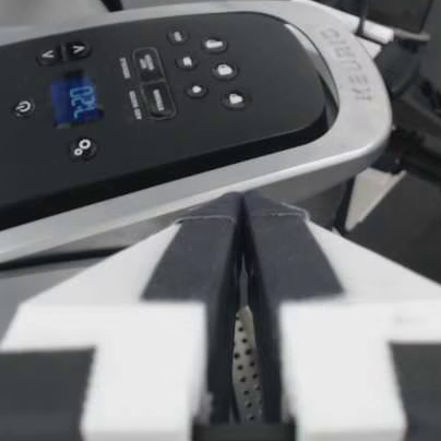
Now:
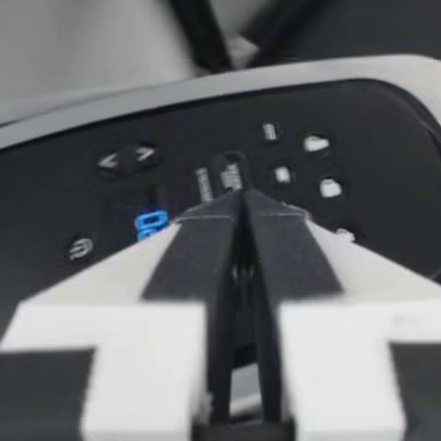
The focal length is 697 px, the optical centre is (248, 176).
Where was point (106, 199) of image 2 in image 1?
[44, 78]
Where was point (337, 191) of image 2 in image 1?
[230, 71]
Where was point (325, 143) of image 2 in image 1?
[220, 43]
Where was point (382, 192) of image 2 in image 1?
[265, 74]
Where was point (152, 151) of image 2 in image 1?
[83, 47]
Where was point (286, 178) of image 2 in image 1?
[189, 63]
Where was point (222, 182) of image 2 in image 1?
[139, 65]
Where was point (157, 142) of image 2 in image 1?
[87, 42]
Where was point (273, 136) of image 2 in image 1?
[179, 39]
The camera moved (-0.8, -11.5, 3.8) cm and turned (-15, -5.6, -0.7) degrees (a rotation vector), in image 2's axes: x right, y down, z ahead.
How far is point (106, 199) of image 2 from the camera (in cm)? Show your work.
Same point in image 1: (44, 78)
Lens distortion: small
With the camera's turn undone = (44, 78) rotated by (15, 5.6, 0.7) degrees = (107, -117)
Parallax in y = -117 - 199 = -316 px
Pixels from centre = -117 - 176 = -293 px
Depth = (focal length * move down - pixels from centre * move ahead) / parallax = (697 * (-11.5) - (-293) * 3.8) / (-316) = (-8015.5 - (-1113.4)) / (-316) = -6902.1 / (-316) = 21.8 cm
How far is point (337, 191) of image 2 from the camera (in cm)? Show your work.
Same point in image 1: (230, 71)
Lens distortion: small
With the camera's turn undone = (230, 71) rotated by (15, 5.6, 0.7) degrees = (302, -129)
Parallax in y = -129 - 191 = -320 px
Pixels from centre = -129 - 176 = -305 px
Depth = (focal length * move down - pixels from centre * move ahead) / parallax = (697 * (-11.5) - (-305) * 3.8) / (-320) = (-8015.5 - (-1159)) / (-320) = -6856.5 / (-320) = 21.4 cm
